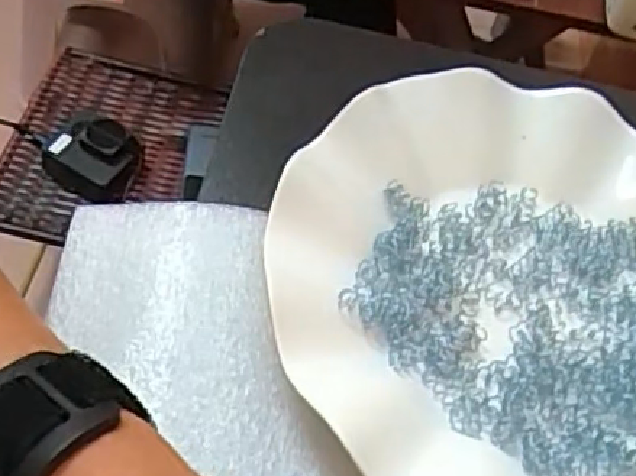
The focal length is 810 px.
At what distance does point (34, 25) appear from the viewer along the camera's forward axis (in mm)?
1086

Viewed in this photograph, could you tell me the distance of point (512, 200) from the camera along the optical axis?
315mm

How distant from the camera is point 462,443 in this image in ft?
0.837

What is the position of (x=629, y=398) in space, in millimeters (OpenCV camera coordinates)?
(101, 52, 271)

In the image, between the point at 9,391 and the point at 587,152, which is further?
the point at 587,152

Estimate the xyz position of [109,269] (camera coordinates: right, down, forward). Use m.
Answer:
(-0.074, 0.011, 0.289)

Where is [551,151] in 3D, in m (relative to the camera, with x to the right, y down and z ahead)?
(0.094, -0.035, 0.328)

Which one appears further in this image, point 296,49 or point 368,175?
point 296,49

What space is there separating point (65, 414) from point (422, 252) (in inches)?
5.65

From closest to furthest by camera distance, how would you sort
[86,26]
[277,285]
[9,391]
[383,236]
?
[9,391]
[277,285]
[383,236]
[86,26]

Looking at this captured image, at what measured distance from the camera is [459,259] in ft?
0.968

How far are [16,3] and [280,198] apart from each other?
92.6cm

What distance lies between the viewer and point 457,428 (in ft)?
0.850

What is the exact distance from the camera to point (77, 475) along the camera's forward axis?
18.5cm

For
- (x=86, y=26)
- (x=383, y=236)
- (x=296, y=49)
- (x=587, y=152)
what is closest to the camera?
(x=383, y=236)

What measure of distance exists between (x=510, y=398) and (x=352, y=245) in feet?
0.236

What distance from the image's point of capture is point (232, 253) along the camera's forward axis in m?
0.287

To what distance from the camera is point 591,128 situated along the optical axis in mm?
329

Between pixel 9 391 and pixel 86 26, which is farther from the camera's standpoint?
pixel 86 26

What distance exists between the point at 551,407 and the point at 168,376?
12.3cm

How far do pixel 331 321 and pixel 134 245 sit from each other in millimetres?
80

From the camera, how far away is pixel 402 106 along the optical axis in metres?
0.324

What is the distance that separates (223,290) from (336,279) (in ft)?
0.129
